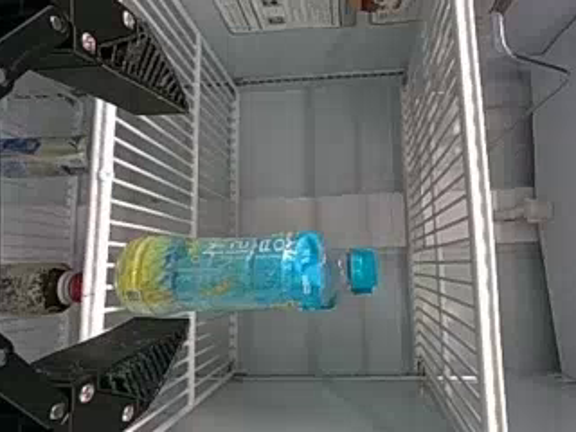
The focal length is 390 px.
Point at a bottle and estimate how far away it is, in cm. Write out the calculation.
Pixel: (40, 287)
Opposite edges: (40, 263), (40, 314)
Apparent span = 314 - 263 = 51 px
Real span: about 6.3 cm
Depth = focal length * real span / apparent span = 390 * 6.3 / 51 = 48.2 cm
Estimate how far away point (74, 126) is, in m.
0.663
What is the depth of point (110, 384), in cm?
12.6
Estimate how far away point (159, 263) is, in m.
0.305
